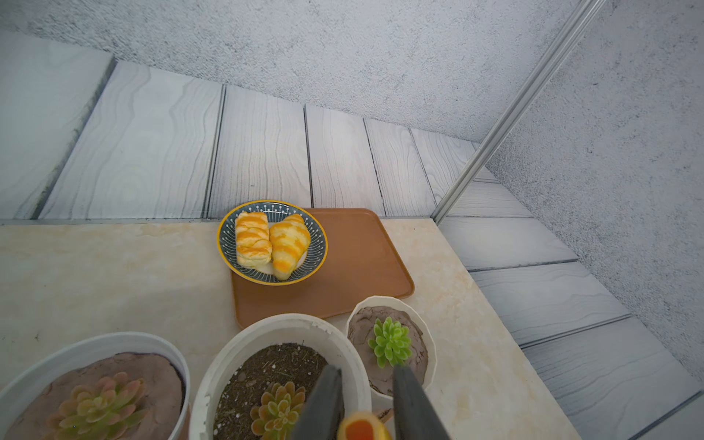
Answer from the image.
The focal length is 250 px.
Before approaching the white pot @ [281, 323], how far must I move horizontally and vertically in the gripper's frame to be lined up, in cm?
left 9.1 cm, down 12.8 cm

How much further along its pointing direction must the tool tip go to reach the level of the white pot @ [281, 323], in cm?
about 14.8 cm

